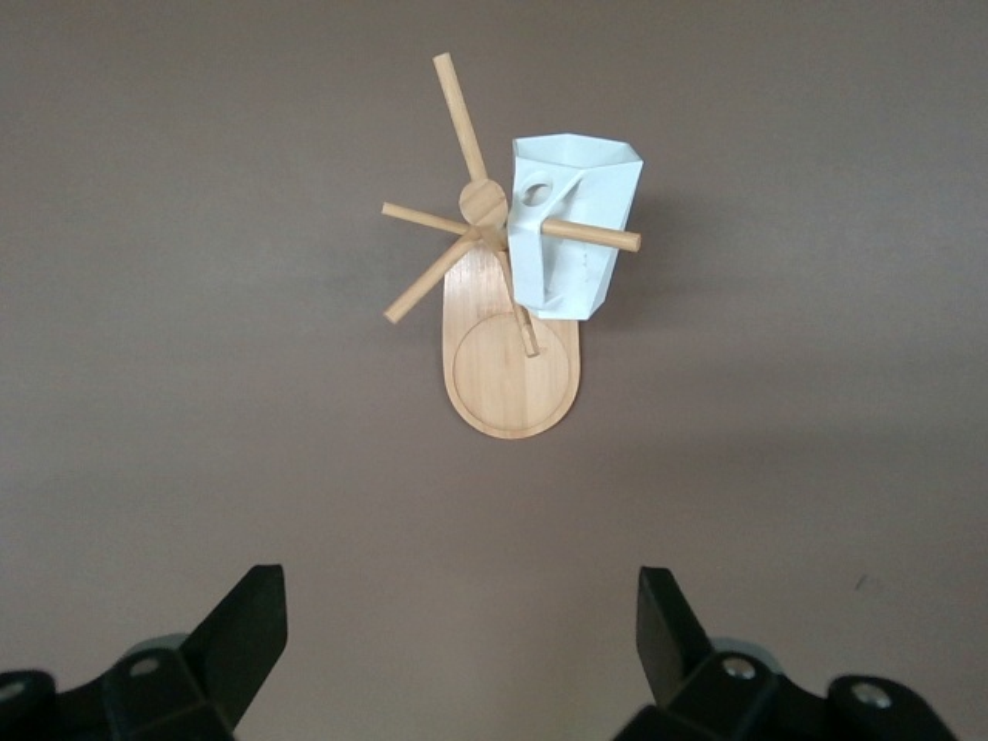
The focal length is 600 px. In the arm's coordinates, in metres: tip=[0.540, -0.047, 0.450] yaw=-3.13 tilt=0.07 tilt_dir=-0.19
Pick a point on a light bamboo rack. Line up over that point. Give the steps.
Light bamboo rack: pixel (510, 363)
Where the gripper would land: (519, 405)
Gap right in the image: about -0.008 m
Gap up in the image: about 0.042 m
Image right, in the arm's axes = (cos(yaw), sin(yaw)) = (cos(-3.13), sin(-3.13)) = (-1.000, -0.012)
Image up, in the arm's axes = (-sin(yaw), cos(yaw)) = (0.012, -1.000)
Move = gap right * image right + gap up * image up = -0.008 * (-1.000, -0.012) + 0.042 * (0.012, -1.000) = (0.009, -0.042) m
Target = tip + move = (0.540, -0.047) + (0.009, -0.042) = (0.549, -0.089) m
Distance to move = sqrt(0.009^2 + (-0.042)^2) = 0.043 m
Lined up to begin with (within 0.02 m)? 0.043 >= 0.02, so no
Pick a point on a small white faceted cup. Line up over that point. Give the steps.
Small white faceted cup: pixel (584, 275)
Where the gripper would land: (519, 405)
Gap right in the image: about 0.050 m
Gap up in the image: about 0.108 m
Image right, in the arm's axes = (cos(yaw), sin(yaw)) = (cos(-3.13), sin(-3.13)) = (-1.000, -0.012)
Image up, in the arm's axes = (-sin(yaw), cos(yaw)) = (0.012, -1.000)
Move = gap right * image right + gap up * image up = 0.050 * (-1.000, -0.012) + 0.108 * (0.012, -1.000) = (-0.049, -0.109) m
Target = tip + move = (0.540, -0.047) + (-0.049, -0.109) = (0.491, -0.156) m
Distance to move = sqrt((-0.049)^2 + (-0.109)^2) = 0.120 m
Lined up to begin with (within 0.02 m)? 0.120 >= 0.02, so no
